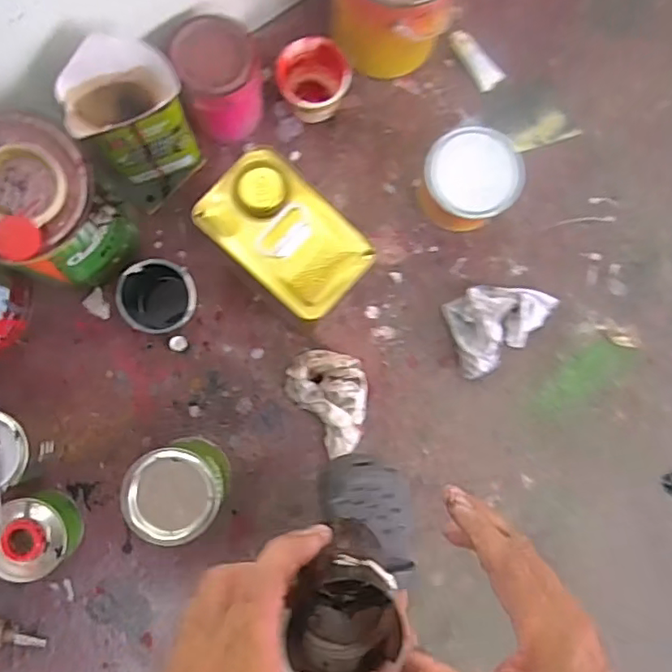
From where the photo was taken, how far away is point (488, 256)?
875mm

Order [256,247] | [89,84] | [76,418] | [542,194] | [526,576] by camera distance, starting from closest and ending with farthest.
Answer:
[526,576]
[256,247]
[89,84]
[76,418]
[542,194]

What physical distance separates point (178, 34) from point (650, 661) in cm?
104.3

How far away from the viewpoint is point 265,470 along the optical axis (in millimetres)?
816

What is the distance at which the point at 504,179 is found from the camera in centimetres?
79.4

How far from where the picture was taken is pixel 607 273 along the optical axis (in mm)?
879

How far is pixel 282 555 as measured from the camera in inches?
10.81

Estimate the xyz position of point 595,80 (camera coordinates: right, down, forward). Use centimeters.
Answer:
(41.1, -40.5, 91.7)

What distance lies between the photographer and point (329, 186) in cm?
90.6

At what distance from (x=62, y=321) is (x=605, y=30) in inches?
37.40

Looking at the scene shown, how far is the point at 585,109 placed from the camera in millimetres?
914

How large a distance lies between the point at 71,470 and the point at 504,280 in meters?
0.680

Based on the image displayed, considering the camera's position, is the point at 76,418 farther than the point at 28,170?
Yes

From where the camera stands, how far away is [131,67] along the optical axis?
667 millimetres

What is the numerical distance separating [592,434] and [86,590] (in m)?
0.748

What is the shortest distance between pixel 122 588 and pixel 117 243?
0.471 metres

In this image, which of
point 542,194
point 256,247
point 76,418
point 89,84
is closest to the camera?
point 256,247

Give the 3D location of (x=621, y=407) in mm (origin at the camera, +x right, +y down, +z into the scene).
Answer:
(420, 106, 851)

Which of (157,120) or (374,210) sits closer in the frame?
(157,120)

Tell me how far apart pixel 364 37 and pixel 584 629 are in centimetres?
81.1

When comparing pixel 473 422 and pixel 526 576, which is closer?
pixel 526 576

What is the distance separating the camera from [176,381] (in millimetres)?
818

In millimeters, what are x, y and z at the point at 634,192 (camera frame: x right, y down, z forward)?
(469, -225, 910)
